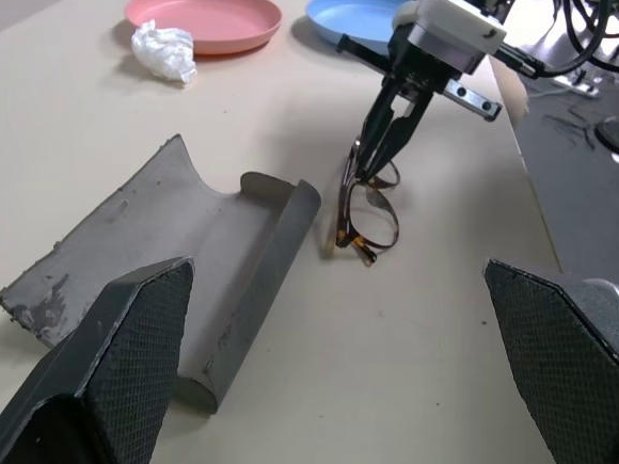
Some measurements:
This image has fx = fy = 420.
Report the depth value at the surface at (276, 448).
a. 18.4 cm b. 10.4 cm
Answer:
a
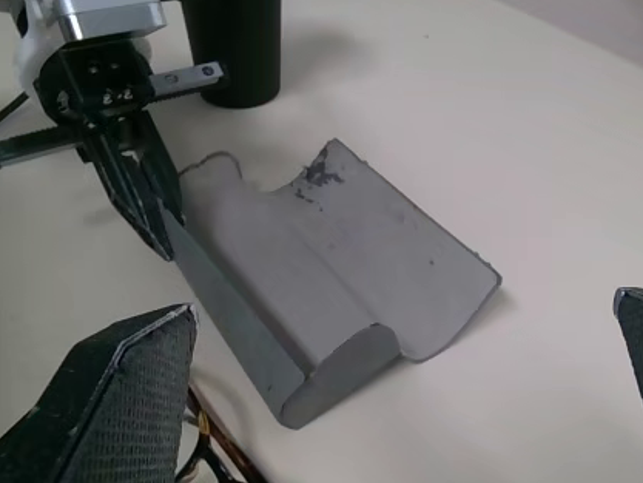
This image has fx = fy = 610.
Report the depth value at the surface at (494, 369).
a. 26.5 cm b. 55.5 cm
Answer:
a
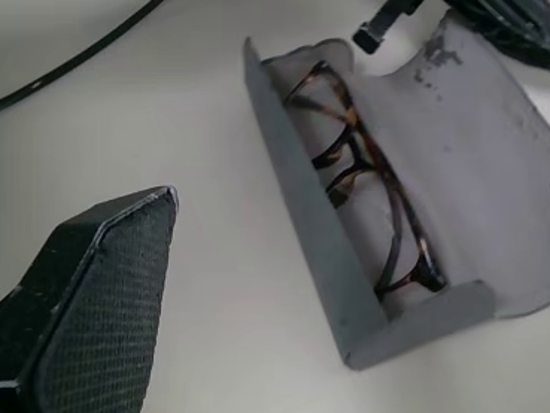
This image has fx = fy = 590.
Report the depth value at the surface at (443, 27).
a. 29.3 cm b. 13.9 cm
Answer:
a
